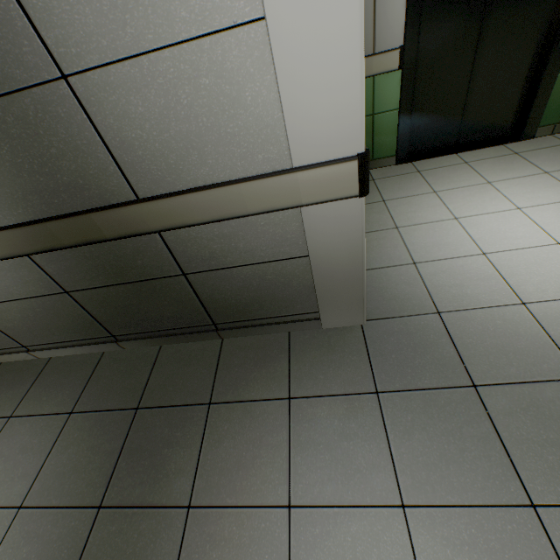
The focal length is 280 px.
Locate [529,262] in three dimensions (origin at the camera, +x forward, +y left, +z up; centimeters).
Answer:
(199, -177, 13)

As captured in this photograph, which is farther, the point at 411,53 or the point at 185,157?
the point at 411,53

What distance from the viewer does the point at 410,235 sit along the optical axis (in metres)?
2.45

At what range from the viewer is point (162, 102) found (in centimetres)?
104

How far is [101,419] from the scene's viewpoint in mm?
1814

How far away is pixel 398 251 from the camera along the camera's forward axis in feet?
7.68

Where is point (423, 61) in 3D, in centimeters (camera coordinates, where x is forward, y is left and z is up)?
(284, -146, 221)

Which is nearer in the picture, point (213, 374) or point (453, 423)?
point (453, 423)

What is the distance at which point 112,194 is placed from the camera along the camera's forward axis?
1.31 metres

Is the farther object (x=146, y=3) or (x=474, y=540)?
(x=474, y=540)

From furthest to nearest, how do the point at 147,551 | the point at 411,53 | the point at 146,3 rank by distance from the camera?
the point at 411,53 > the point at 147,551 > the point at 146,3

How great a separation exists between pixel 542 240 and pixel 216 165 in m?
2.43

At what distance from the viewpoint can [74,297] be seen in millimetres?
1820

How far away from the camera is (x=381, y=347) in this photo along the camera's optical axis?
5.77ft

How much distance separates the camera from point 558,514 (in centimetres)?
110

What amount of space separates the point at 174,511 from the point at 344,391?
104 centimetres

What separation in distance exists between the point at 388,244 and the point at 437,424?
4.81ft

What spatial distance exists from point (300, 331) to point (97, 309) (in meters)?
1.40

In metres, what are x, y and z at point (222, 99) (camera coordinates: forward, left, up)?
(1.03, 0.21, 0.67)

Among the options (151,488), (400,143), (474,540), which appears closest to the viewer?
(474,540)

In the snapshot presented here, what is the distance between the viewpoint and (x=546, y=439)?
1.27m

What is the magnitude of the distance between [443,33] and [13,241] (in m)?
3.87

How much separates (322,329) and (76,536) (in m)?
1.69
